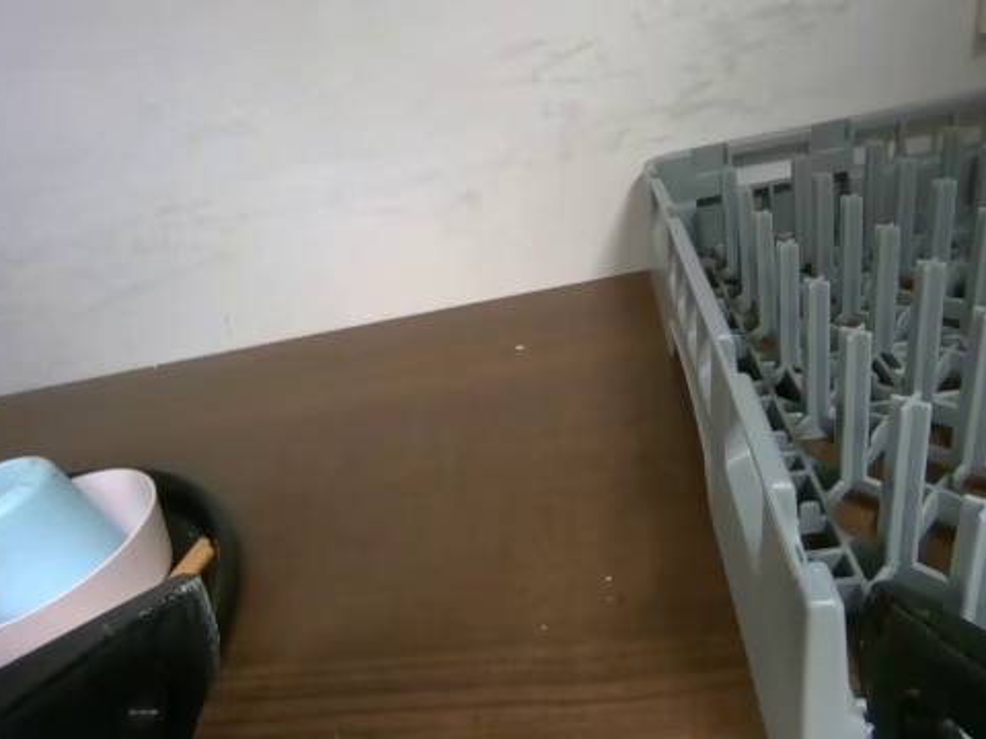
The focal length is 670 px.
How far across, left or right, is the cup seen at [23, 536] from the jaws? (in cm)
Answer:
Left 24.8 cm.
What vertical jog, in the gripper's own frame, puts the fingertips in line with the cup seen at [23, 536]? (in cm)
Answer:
Down 13.9 cm.
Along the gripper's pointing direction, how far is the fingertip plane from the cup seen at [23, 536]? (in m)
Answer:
0.186 m.
